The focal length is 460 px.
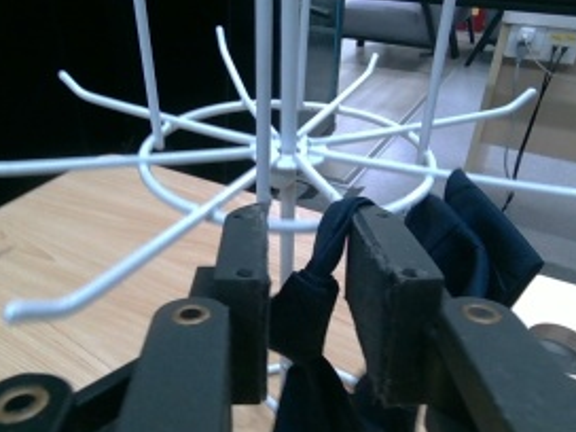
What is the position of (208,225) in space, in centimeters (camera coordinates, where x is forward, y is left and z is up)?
(47.5, 8.3, -1.0)

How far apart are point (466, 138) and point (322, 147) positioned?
87.95 inches

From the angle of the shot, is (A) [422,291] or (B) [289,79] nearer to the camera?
(A) [422,291]

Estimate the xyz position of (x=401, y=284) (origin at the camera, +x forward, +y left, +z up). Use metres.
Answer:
(0.074, -0.018, -0.011)

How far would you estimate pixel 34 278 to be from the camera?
1.318 ft

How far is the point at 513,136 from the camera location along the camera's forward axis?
1.370m

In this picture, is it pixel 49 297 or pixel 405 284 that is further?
pixel 49 297

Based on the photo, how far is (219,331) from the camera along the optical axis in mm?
65

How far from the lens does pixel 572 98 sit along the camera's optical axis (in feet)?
4.083

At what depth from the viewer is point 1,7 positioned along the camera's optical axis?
1.067m

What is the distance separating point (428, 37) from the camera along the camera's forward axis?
293.2 centimetres

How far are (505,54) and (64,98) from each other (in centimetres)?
122.3

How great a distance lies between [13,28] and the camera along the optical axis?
1106 mm

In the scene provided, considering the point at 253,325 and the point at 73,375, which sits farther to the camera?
the point at 73,375

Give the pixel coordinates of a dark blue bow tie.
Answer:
[322,316]

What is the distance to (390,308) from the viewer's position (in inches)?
2.98

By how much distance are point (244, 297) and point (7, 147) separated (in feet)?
4.387

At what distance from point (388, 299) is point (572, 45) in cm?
136.9
